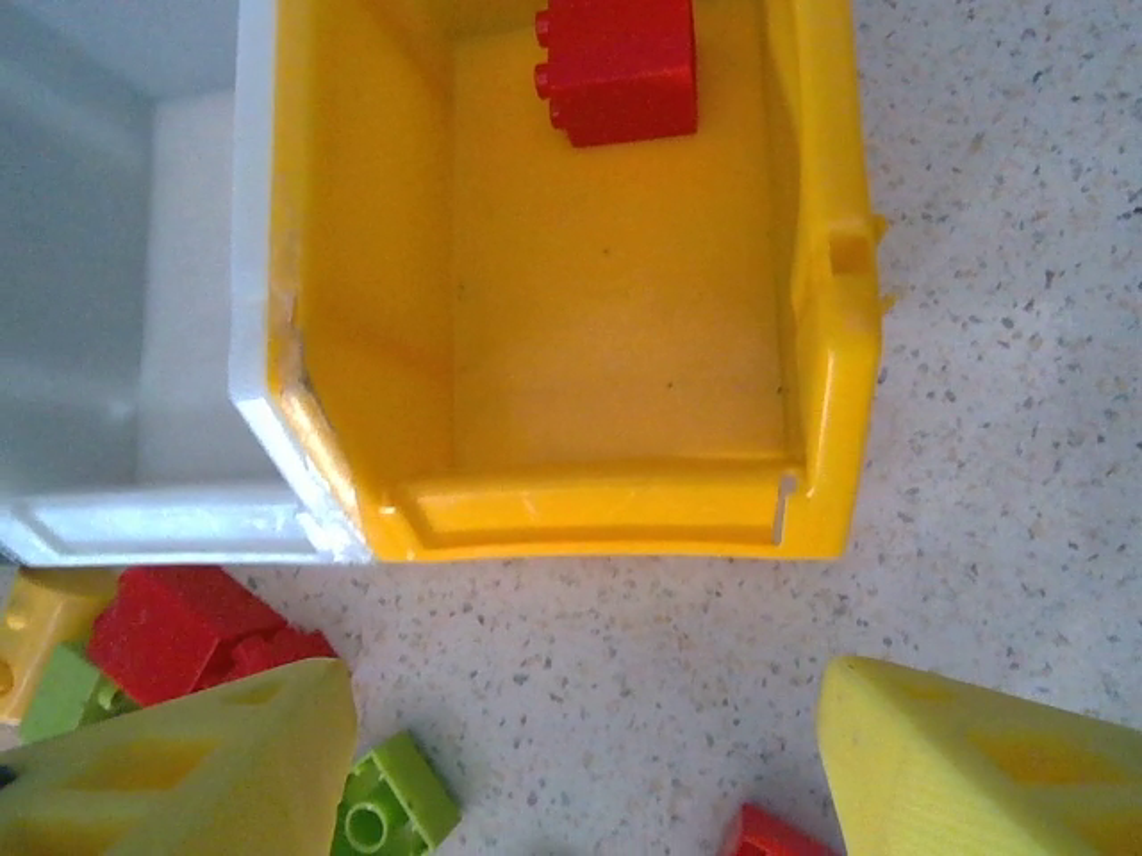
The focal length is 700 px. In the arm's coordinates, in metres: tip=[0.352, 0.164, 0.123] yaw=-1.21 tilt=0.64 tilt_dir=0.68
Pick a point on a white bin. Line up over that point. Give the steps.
White bin: pixel (143, 268)
Going straight down, the gripper lands at: (672, 610)
Error right in the image ~ -0.186 m
Error up in the image ~ 0.119 m
Image right, in the arm's axes = (cos(yaw), sin(yaw)) = (cos(-1.21), sin(-1.21)) = (0.353, -0.936)
Image up, in the arm's axes = (-sin(yaw), cos(yaw)) = (0.936, 0.353)
Move = error right * image right + error up * image up = -0.186 * (0.353, -0.936) + 0.119 * (0.936, 0.353) = (0.046, 0.216) m
Target = tip + move = (0.352, 0.164) + (0.046, 0.216) = (0.398, 0.380) m
Distance to move = sqrt(0.046**2 + 0.216**2) = 0.221 m
Already lined up (within 0.02 m)? 0.221 >= 0.02, so no
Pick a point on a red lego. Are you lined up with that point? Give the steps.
Red lego: pixel (621, 70)
Going straight down, the gripper lands at: (672, 610)
Error right in the image ~ -0.004 m
Error up in the image ~ 0.143 m
Image right, in the arm's axes = (cos(yaw), sin(yaw)) = (cos(-1.21), sin(-1.21)) = (0.353, -0.936)
Image up, in the arm's axes = (-sin(yaw), cos(yaw)) = (0.936, 0.353)
Move = error right * image right + error up * image up = -0.004 * (0.353, -0.936) + 0.143 * (0.936, 0.353) = (0.132, 0.054) m
Target = tip + move = (0.352, 0.164) + (0.132, 0.054) = (0.484, 0.218) m
Distance to move = sqrt(0.132**2 + 0.054**2) = 0.143 m
Lined up (within 0.02 m)? 0.143 >= 0.02, so no
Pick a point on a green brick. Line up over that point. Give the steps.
Green brick: pixel (393, 812)
Going straight down, the gripper lands at: (672, 610)
Error right in the image ~ -0.077 m
Error up in the image ~ -0.055 m
Image right, in the arm's axes = (cos(yaw), sin(yaw)) = (cos(-1.21), sin(-1.21)) = (0.353, -0.936)
Image up, in the arm's axes = (-sin(yaw), cos(yaw)) = (0.936, 0.353)
Move = error right * image right + error up * image up = -0.077 * (0.353, -0.936) + (-0.055) * (0.936, 0.353) = (-0.079, 0.053) m
Target = tip + move = (0.352, 0.164) + (-0.079, 0.053) = (0.273, 0.217) m
Distance to move = sqrt((-0.079)**2 + 0.053**2) = 0.095 m
Already lined up (within 0.02 m)? 0.095 >= 0.02, so no
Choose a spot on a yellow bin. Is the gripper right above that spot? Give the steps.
Yellow bin: pixel (605, 304)
Going straight down, the gripper lands at: (672, 610)
Error right in the image ~ -0.016 m
Error up in the image ~ 0.090 m
Image right, in the arm's axes = (cos(yaw), sin(yaw)) = (cos(-1.21), sin(-1.21)) = (0.353, -0.936)
Image up, in the arm's axes = (-sin(yaw), cos(yaw)) = (0.936, 0.353)
Move = error right * image right + error up * image up = -0.016 * (0.353, -0.936) + 0.090 * (0.936, 0.353) = (0.079, 0.047) m
Target = tip + move = (0.352, 0.164) + (0.079, 0.047) = (0.431, 0.211) m
Distance to move = sqrt(0.079**2 + 0.047**2) = 0.092 m
Lined up (within 0.02 m)? 0.092 >= 0.02, so no
